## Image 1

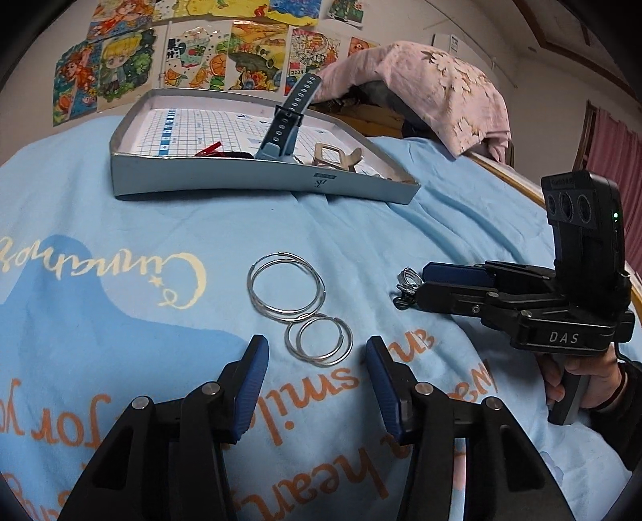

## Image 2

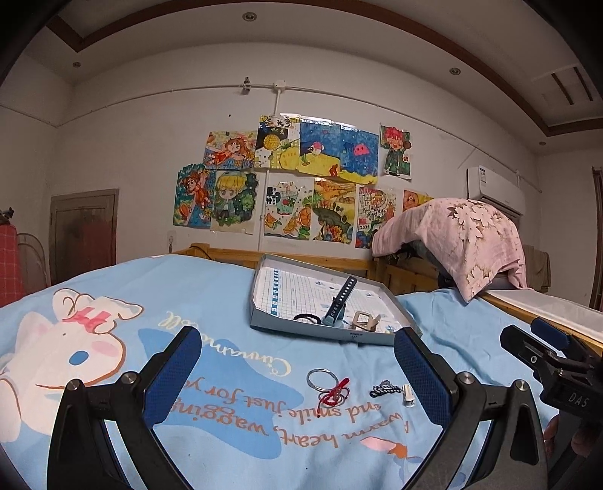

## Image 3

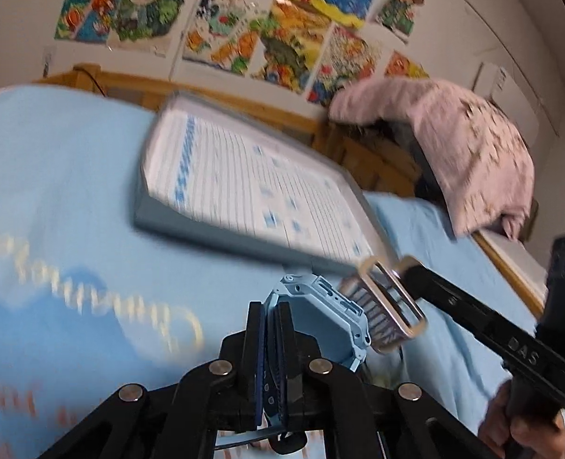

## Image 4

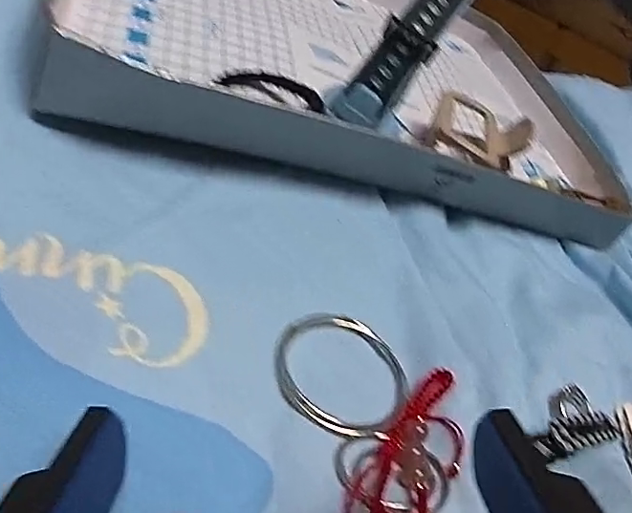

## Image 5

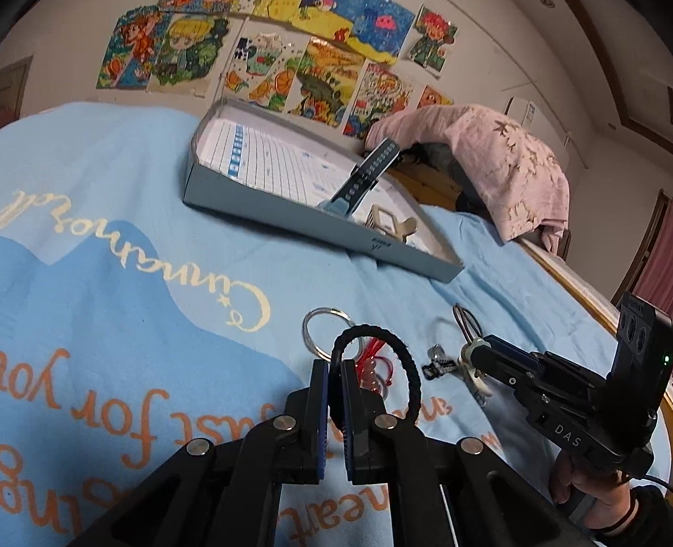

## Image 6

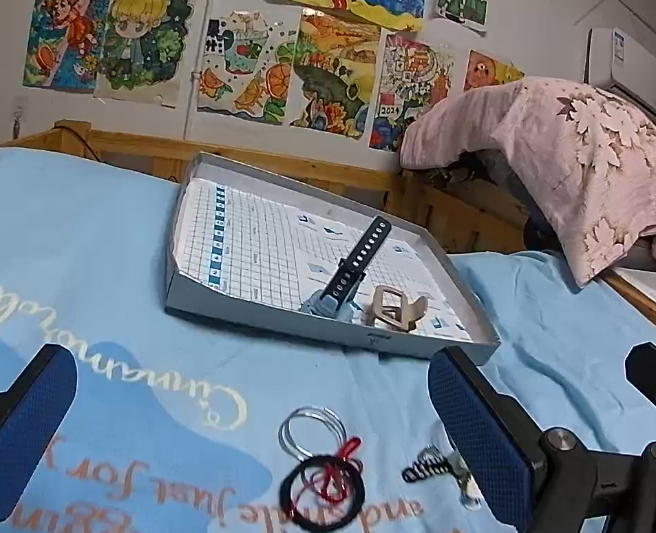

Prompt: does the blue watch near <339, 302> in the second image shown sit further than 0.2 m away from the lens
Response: yes

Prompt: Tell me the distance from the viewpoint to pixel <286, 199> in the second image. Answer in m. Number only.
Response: 1.283

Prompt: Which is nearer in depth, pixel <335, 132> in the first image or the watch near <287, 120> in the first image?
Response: watch near <287, 120> in the first image

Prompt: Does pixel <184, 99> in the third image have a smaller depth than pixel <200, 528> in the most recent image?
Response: no

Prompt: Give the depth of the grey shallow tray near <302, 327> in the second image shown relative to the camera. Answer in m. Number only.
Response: 0.370

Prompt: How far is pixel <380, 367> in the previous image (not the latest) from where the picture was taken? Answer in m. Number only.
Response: 0.170

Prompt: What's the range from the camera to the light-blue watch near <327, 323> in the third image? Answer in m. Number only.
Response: 0.127

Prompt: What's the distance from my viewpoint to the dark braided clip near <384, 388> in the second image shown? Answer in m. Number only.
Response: 0.275

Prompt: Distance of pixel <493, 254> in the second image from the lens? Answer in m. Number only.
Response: 0.574

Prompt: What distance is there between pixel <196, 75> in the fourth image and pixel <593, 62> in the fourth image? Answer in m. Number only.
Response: 0.748

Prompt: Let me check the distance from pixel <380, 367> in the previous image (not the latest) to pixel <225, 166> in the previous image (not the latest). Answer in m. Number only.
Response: 0.231

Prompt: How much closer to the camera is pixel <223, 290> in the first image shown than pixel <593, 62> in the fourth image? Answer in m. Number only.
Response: 0.666

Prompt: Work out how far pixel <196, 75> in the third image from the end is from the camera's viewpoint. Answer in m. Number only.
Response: 0.259

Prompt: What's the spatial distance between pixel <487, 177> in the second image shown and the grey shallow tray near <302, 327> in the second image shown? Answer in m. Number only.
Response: 1.789

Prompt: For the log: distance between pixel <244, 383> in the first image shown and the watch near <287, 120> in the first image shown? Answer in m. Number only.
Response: 0.186

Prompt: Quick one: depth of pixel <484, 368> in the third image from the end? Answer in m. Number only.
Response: 0.208

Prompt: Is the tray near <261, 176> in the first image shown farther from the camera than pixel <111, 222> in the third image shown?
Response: no

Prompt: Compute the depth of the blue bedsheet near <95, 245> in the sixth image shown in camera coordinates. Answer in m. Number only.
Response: 0.309

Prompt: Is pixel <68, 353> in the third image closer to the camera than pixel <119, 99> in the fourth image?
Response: yes

